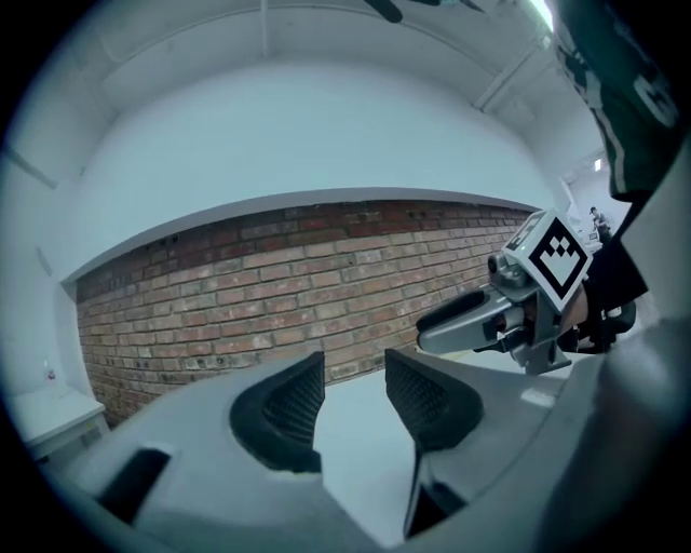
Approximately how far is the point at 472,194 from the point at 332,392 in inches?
42.88

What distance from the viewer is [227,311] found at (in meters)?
0.501

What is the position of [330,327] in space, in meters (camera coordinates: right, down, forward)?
(-0.069, 0.194, 0.570)

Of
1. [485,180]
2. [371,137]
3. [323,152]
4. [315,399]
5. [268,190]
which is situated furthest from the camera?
[485,180]

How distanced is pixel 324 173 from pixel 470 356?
2.721 ft

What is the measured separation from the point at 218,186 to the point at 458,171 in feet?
3.505

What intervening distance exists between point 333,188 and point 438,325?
51.1cm

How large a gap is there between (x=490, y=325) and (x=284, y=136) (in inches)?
31.59

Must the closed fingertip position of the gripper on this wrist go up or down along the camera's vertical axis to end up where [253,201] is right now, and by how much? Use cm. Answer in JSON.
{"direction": "up", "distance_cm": 29.2}

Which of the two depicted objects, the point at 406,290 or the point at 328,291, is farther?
the point at 406,290

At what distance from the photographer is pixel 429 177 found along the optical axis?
2.008 feet

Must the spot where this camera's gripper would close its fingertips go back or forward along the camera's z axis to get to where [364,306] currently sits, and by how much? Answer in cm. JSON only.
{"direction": "forward", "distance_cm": 49.8}

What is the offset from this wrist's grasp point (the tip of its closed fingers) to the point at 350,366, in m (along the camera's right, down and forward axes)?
(-0.007, 0.291, 0.449)

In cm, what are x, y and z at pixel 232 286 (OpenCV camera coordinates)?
(-42.8, 4.6, 52.0)

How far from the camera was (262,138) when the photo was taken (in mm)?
483

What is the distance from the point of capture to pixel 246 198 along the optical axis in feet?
1.445

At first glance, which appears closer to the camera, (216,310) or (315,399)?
(315,399)

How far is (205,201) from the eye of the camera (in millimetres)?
408

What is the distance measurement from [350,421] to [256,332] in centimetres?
41.6

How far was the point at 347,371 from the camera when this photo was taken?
554 millimetres

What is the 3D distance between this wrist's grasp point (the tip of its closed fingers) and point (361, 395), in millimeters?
468

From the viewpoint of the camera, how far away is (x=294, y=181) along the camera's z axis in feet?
1.578

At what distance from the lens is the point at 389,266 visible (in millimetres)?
656

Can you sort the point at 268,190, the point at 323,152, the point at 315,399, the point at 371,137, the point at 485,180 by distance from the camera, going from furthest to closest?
the point at 485,180
the point at 371,137
the point at 323,152
the point at 268,190
the point at 315,399

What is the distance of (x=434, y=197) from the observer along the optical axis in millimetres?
680

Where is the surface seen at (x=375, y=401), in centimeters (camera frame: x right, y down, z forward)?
(7.3, 37.2, 40.4)
